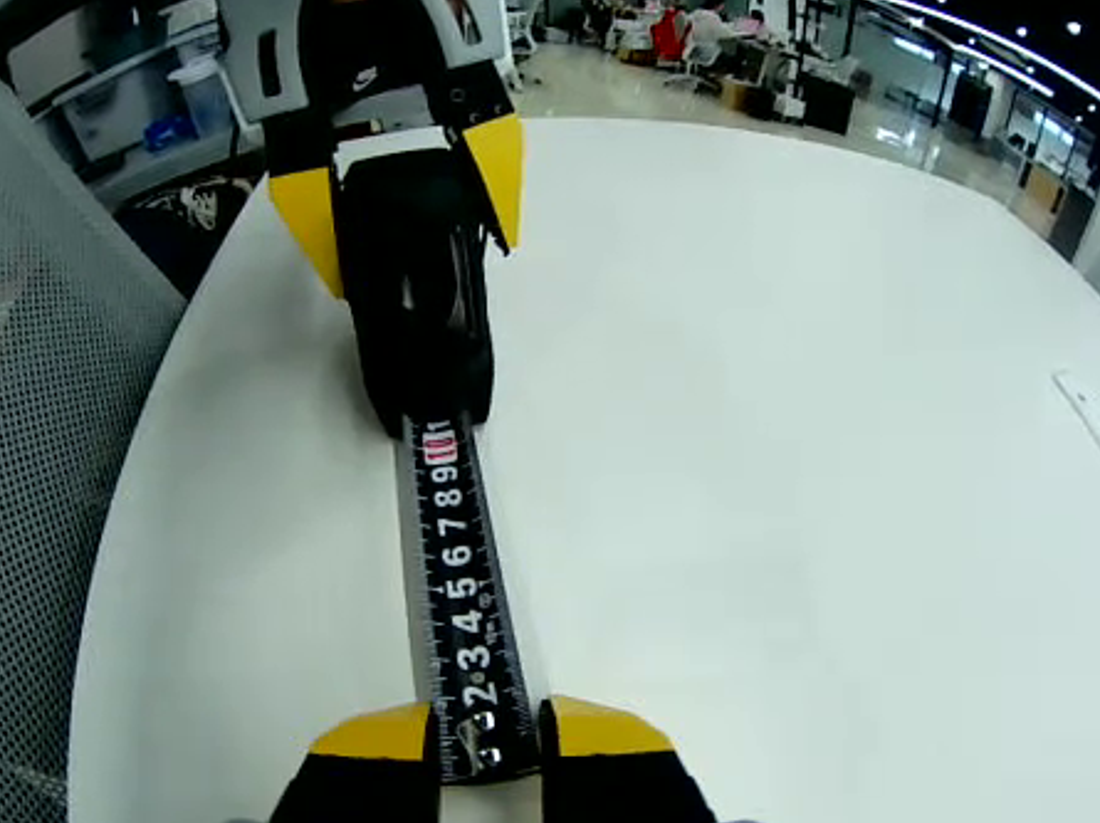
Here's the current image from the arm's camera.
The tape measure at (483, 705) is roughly 1 inch across.
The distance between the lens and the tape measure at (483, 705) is 5 inches.
